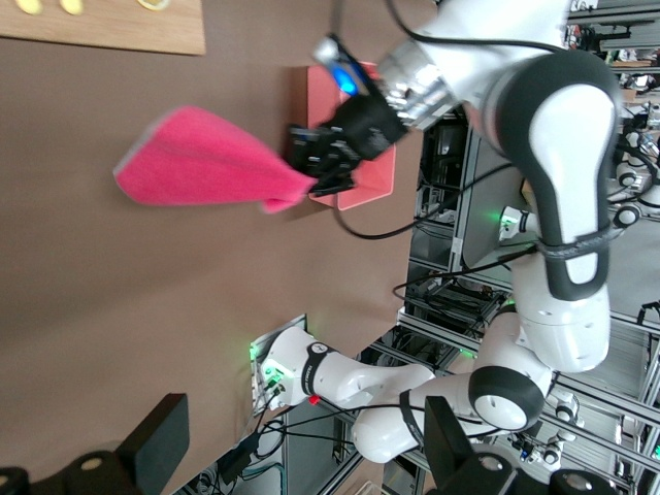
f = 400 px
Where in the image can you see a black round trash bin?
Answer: No black round trash bin in this image
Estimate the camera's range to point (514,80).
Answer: Approximately 0.398m
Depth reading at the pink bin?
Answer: Approximately 1.117m
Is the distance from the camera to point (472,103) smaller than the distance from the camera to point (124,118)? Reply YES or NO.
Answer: YES
